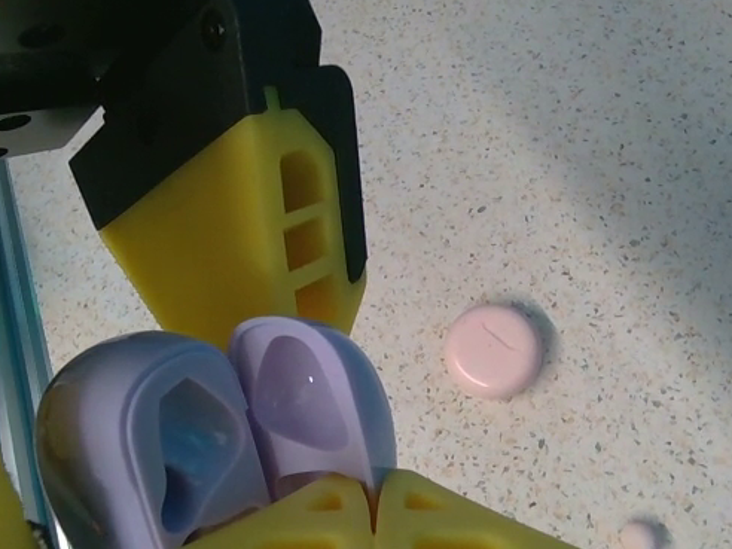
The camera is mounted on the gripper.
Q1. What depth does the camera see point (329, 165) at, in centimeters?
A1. Depth: 10.4 cm.

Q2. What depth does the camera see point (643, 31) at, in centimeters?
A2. Depth: 35.8 cm.

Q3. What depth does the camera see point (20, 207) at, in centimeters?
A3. Depth: 46.0 cm.

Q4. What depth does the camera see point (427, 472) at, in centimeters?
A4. Depth: 29.8 cm.

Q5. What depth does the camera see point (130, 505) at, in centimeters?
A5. Depth: 7.1 cm.

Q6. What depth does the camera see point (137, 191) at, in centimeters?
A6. Depth: 12.0 cm.

